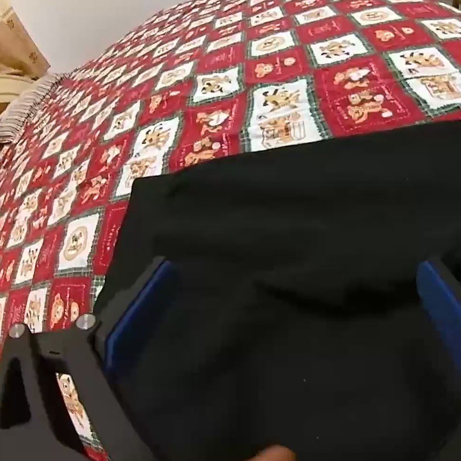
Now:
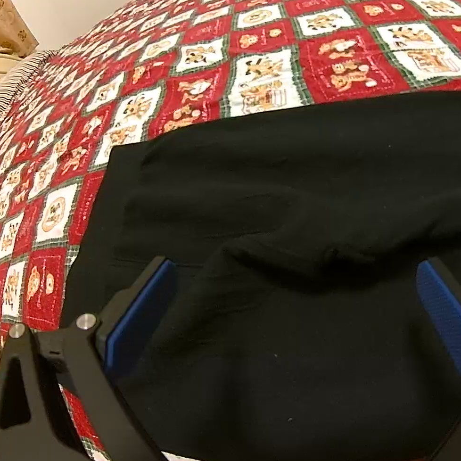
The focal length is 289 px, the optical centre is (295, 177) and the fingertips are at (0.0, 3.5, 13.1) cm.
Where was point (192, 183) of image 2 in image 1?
[217, 218]
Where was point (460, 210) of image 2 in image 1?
out of view
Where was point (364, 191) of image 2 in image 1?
[384, 224]
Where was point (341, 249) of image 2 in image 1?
[364, 279]
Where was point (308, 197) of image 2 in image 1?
[331, 233]
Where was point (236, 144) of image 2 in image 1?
[259, 179]
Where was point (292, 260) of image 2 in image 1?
[314, 291]
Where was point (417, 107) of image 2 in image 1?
[433, 138]
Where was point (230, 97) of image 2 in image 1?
[250, 129]
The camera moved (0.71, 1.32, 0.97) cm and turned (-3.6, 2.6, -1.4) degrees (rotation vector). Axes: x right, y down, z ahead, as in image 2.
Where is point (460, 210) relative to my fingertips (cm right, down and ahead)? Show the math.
Match in image 1: out of view, so can't triangulate
Depth ≈ 14.6 cm
Right of the camera ≈ 9.5 cm
Down from the camera ≈ 1.9 cm
Offset = (right, down, depth) - fingertips = (9.5, 1.9, 14.6) - (0.0, 3.5, 13.1) = (9.5, -1.6, 1.5) cm
Between the fingers? no
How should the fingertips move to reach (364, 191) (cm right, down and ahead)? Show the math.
Match in image 1: (384, 224)
Lens distortion: too large to triangulate
Depth ≈ 19.4 cm
Right of the camera = (x - centre x) · depth / focal length = (364 - 295) · 19.4 / 289 = 4.6 cm
Down from the camera = (y - centre y) · depth / focal length = (191 - 177) · 19.4 / 289 = 0.9 cm
Offset = (right, down, depth) - fingertips = (4.6, 0.9, 19.4) - (0.0, 3.5, 13.1) = (4.6, -2.6, 6.3) cm
Between the fingers? no
